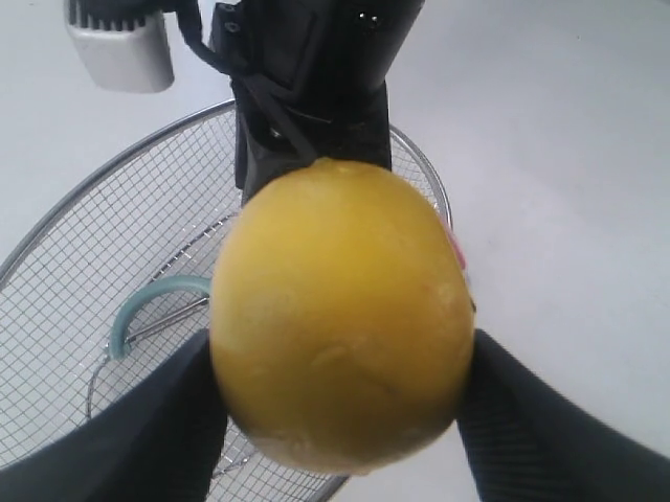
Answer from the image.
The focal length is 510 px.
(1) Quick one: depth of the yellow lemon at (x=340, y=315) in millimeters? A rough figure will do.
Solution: I'd estimate 89 mm.
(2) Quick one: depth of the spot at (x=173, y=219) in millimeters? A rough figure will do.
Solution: I'd estimate 341 mm.
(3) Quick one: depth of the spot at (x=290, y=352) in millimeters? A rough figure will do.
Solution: I'd estimate 89 mm.
